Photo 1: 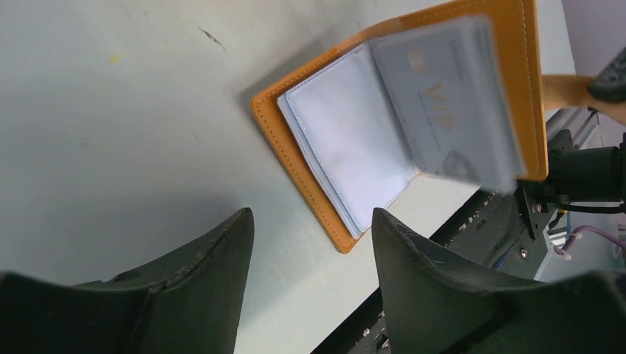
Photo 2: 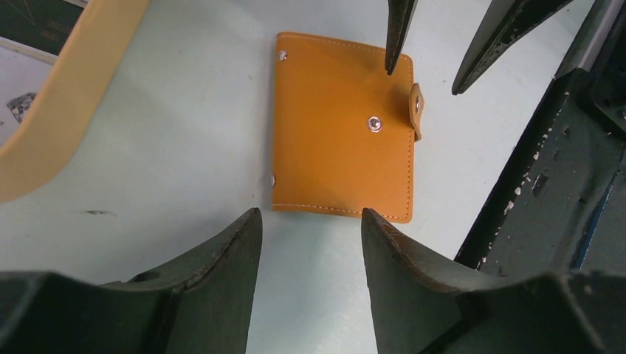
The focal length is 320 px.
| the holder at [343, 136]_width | 86 millimetres |
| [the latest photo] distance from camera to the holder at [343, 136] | 174 millimetres |
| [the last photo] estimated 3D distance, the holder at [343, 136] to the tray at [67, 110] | 126 millimetres |
